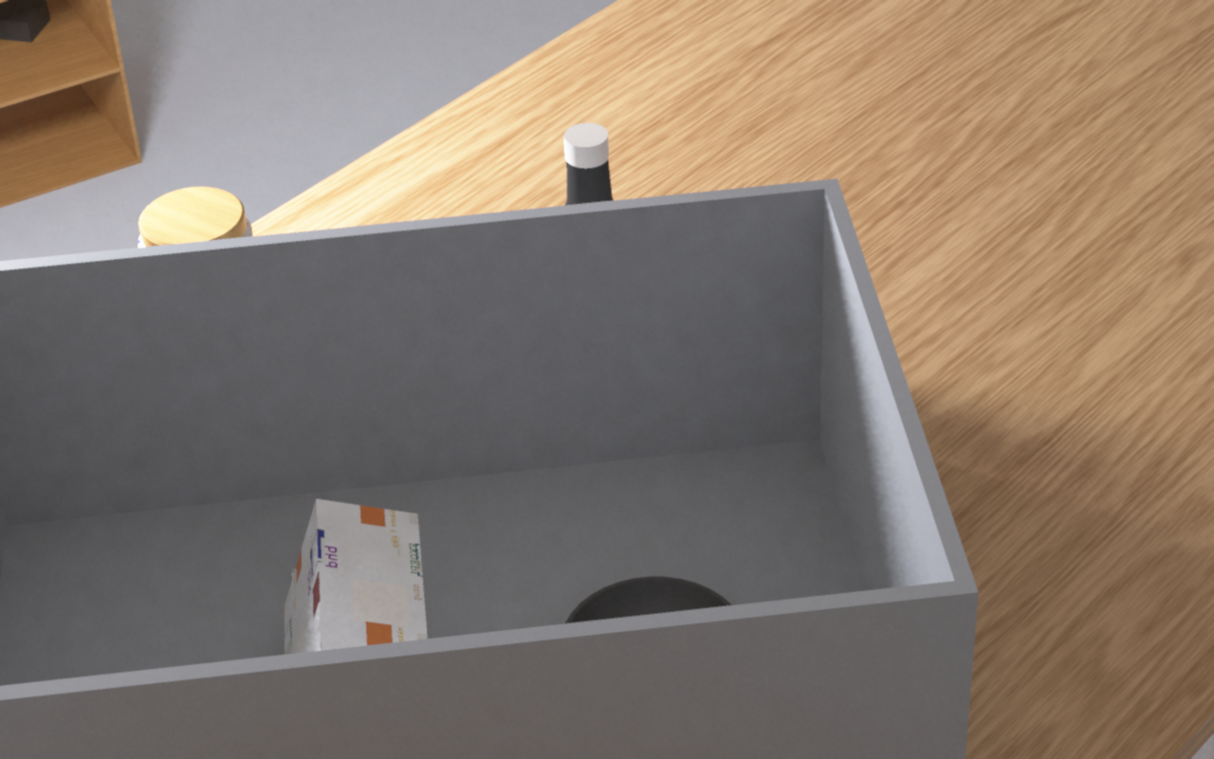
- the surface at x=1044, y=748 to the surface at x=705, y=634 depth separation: 0.21 meters
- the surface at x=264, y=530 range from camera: 1.66 meters
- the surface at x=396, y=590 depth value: 1.47 meters
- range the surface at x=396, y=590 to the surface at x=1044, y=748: 0.41 meters
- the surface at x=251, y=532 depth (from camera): 1.66 meters
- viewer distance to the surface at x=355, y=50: 3.59 meters
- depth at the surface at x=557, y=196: 1.97 meters
